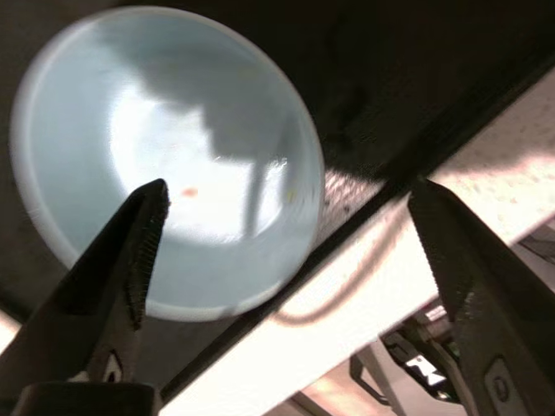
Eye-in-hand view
> Estimate depth: the spot at pixel (326, 293). (Unit: centimetres)
The depth is 21.2 cm.
> Estimate the camera's range to the spot at pixel (361, 86). (Unit: centimetres)
Somewhere near 16.9 cm.
> Let me check the distance from the spot at pixel (211, 43) to the spot at pixel (361, 86). (Unit: centimetres)
Approximately 6.4 cm.
> Tell me how far into the scene the spot at pixel (512, 139) sits, measured from the camera. (Unit: centimetres)
Depth: 16.9 cm.
